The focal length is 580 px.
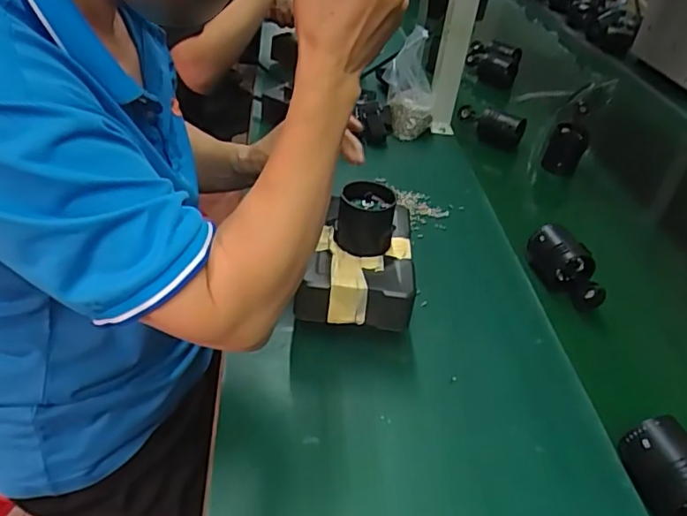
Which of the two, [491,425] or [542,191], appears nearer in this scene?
[491,425]

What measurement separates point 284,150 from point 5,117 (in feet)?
0.598

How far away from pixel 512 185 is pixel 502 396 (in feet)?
1.904

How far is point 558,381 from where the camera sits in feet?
1.863

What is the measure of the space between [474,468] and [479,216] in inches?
16.13

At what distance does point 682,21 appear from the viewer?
145.5 cm

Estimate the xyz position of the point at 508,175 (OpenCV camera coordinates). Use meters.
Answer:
(0.299, -0.150, 1.043)

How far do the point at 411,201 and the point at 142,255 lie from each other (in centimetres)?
47.0

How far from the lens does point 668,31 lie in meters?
1.491

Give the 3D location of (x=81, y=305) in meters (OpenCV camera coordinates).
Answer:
(-0.191, 0.034, 0.420)

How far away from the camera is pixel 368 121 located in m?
0.963

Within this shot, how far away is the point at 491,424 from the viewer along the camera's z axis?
0.523m

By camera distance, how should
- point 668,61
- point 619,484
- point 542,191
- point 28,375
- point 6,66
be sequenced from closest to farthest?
point 6,66
point 619,484
point 28,375
point 542,191
point 668,61

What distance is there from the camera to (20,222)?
378 mm

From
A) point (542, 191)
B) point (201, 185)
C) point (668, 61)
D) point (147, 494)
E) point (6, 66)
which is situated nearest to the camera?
point (6, 66)

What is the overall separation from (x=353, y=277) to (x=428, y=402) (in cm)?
13.5

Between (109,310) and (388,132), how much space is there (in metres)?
0.665

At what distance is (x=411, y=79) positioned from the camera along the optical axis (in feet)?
3.347

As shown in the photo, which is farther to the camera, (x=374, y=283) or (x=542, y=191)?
(x=542, y=191)

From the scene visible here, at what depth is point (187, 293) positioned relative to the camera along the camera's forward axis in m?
0.421

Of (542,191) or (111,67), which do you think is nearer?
(111,67)

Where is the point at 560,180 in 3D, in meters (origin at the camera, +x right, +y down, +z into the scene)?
(0.376, -0.134, 0.997)

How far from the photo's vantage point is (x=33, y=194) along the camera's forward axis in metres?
0.374
